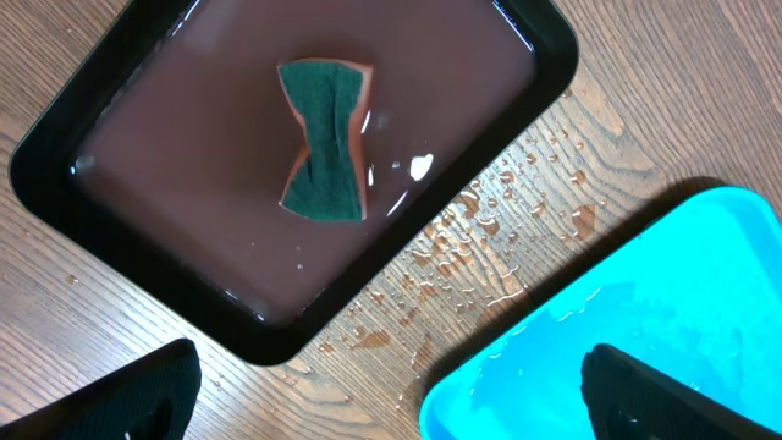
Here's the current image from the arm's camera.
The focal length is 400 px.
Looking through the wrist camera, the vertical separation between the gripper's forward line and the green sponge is 15 mm up.
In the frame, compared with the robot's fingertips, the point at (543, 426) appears lower.
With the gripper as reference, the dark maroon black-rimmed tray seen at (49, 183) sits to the left.
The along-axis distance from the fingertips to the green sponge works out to 149 mm.
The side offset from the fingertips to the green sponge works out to 37 mm to the left.
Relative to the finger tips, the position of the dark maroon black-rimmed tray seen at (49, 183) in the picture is higher.
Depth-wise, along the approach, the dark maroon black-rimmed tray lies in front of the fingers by 143 mm.
